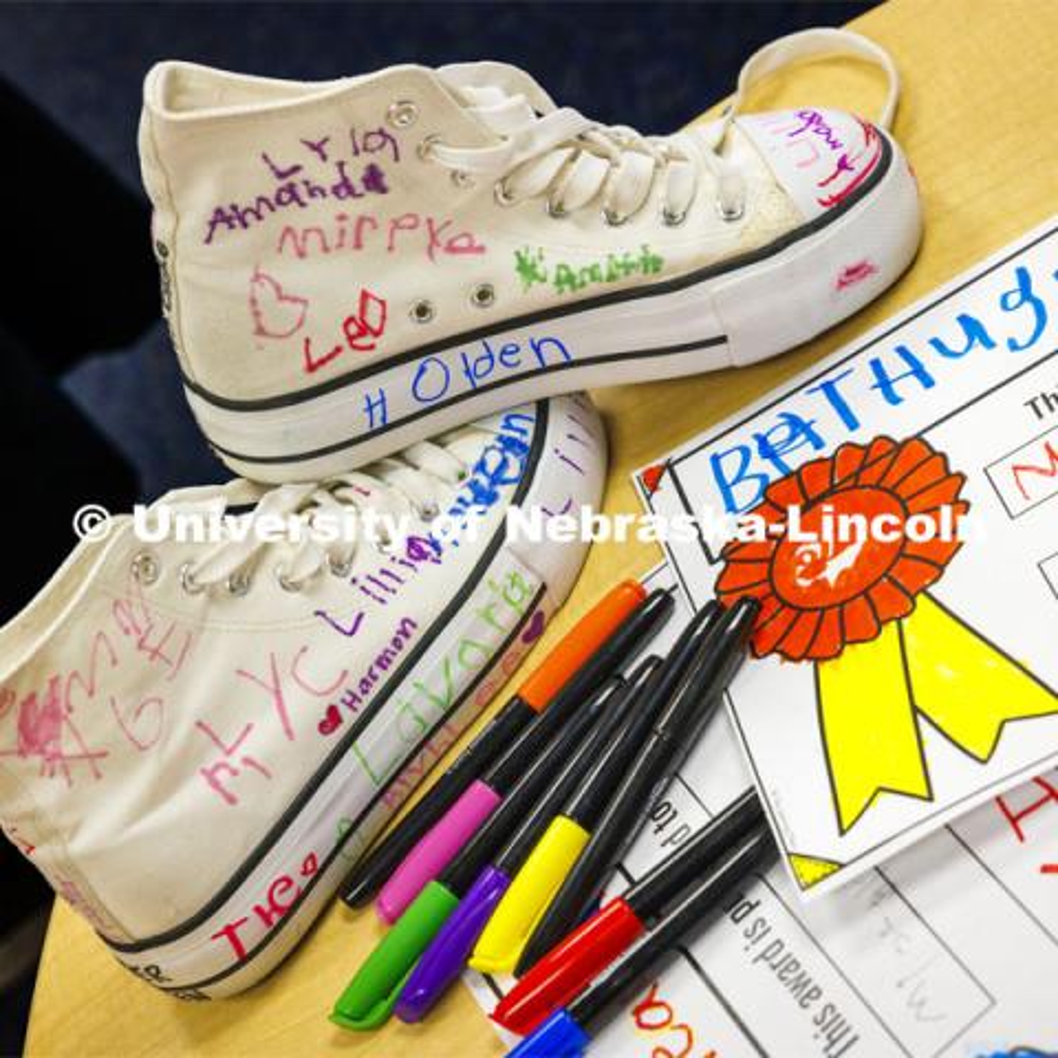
From where the picture was taken, the red marker cap @ x=569, y=968 is about 577 mm away.
Straight-line distance, the purple marker cap @ x=450, y=946 to the red marker cap @ x=569, y=968: 41 mm.
Between the white high-top sneaker @ x=492, y=243 and the spot at pixel x=785, y=287, the distance is 97 mm.
The yellow marker cap @ x=530, y=898 and the green marker cap @ x=393, y=962 sit about 50 mm from each other.
The estimated distance from the spot at pixel x=525, y=256 to the spot at pixel x=644, y=258 is 39 mm.
Relative to the camera, the yellow marker cap @ x=530, y=898 sits at a depth of 590 mm.
